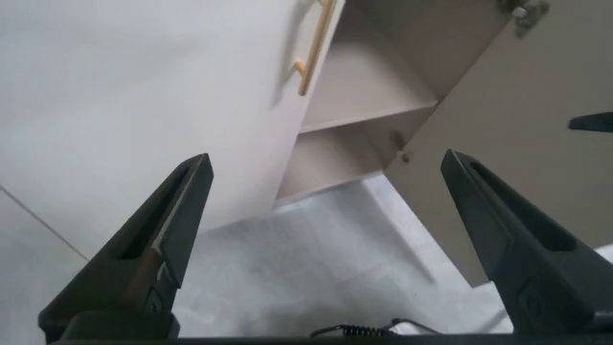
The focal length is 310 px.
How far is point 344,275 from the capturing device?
2.807ft

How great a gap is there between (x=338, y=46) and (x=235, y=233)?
1.732 ft

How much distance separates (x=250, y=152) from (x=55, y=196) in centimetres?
24.9

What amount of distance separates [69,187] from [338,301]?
2.193 ft

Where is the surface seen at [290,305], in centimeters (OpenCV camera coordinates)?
(-3.5, 32.3, 77.9)

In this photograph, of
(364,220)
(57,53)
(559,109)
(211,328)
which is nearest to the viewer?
(57,53)

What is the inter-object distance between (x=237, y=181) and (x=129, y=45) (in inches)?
13.42

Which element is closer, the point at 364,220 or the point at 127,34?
the point at 127,34

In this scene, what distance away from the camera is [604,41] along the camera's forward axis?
0.418m

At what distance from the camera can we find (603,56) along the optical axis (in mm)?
424

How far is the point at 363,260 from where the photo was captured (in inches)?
35.14

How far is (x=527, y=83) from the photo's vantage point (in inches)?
19.93

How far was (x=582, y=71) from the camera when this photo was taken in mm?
446

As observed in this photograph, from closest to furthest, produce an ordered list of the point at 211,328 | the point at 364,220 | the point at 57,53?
1. the point at 57,53
2. the point at 211,328
3. the point at 364,220

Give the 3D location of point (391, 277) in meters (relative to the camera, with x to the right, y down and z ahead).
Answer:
(0.247, 0.289, 0.889)

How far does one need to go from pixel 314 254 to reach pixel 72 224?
0.580 metres

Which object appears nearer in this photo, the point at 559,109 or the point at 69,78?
the point at 69,78

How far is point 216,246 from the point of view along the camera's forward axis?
0.801 m

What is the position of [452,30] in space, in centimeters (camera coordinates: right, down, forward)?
(28.0, -27.6, 58.7)

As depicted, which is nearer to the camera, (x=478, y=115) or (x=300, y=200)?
(x=478, y=115)

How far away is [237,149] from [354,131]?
50.2 centimetres

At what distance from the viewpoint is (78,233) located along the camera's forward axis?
44.4 centimetres

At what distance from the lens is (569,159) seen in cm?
50.1
